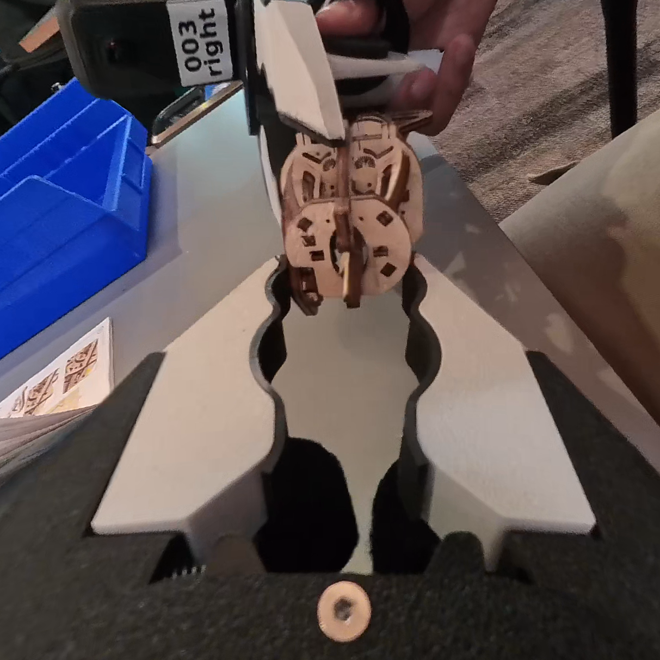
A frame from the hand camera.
Of point (599, 326) and point (225, 320), the one sitting further away is point (599, 326).
Point (424, 148) is at a depth of 0.272 meters.
Measured from the camera, the farther of point (369, 518) and point (505, 226) is point (505, 226).
Seen from the camera, point (163, 118) lies at a depth of 0.607 meters.
The z-distance from the camera to point (190, 232) is 0.371 meters.
